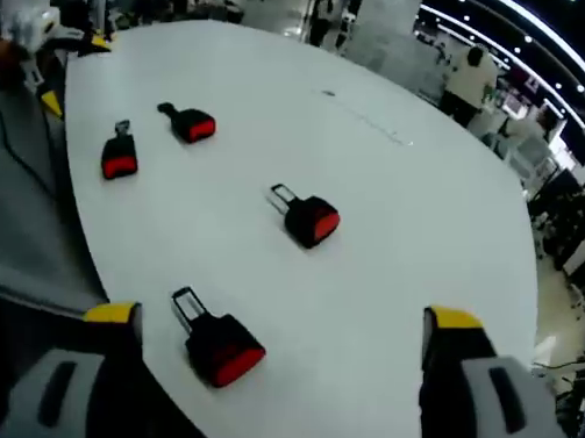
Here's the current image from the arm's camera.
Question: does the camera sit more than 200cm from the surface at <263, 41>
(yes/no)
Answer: No.

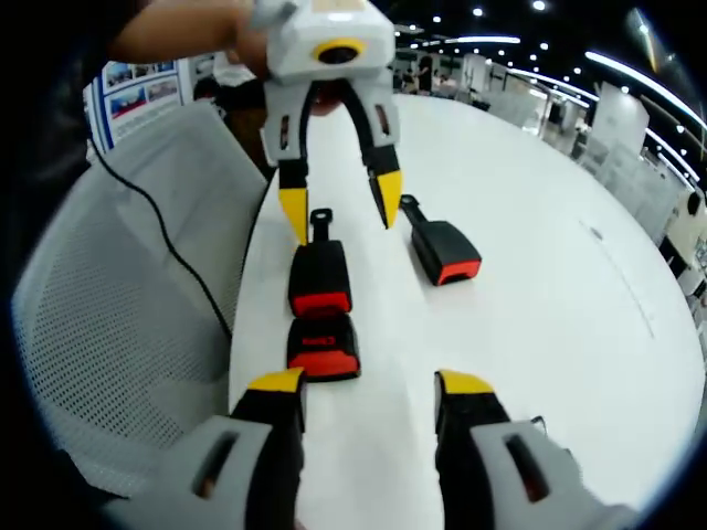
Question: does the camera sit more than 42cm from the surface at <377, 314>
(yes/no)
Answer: No.

